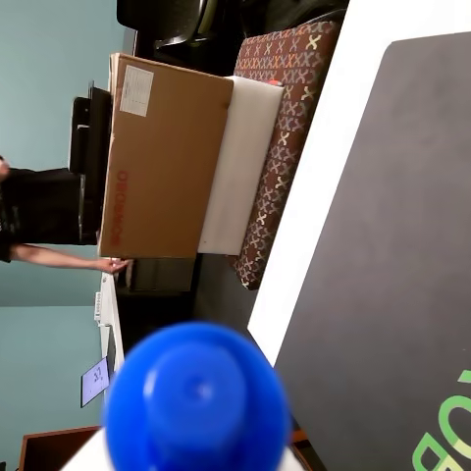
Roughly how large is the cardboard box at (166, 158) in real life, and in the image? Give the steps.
True span: about 40.0 cm
Opposite edges: (160, 257), (172, 66)
Span in pixels = sqrt((172 - 160)^2 + (257 - 66)^2) = 191 px
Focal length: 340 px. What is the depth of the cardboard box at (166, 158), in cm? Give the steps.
Distance = focal length * true span / span in pixels = 340 * 40.0 / 191 = 71.2 cm
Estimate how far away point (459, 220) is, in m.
0.241
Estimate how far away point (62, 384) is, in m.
2.445
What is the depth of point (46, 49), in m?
2.217
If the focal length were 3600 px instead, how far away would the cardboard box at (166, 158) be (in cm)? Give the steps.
Distance = focal length * true span / span in pixels = 3600 * 40.0 / 191 = 753.9 cm
